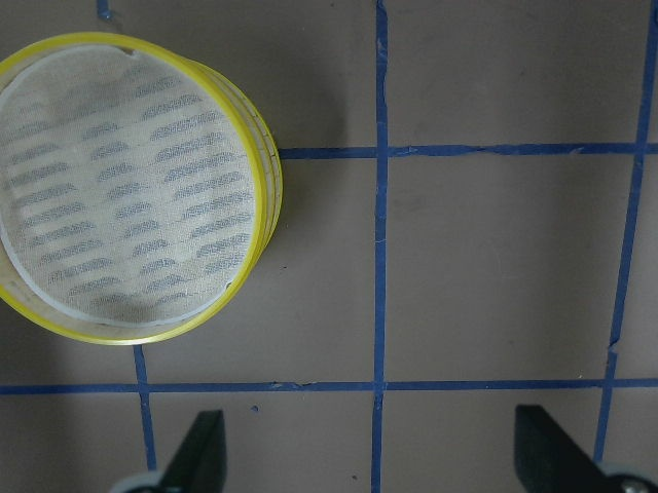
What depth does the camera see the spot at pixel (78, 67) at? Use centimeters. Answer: 32.6 centimeters.
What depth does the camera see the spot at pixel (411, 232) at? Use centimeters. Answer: 45.6 centimeters.
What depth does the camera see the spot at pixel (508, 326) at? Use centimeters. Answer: 47.7 centimeters.
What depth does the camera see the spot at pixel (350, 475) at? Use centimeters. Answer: 51.8 centimeters.
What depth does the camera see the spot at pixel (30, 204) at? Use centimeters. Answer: 35.9 centimeters.
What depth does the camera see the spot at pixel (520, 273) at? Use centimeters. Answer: 46.3 centimeters.
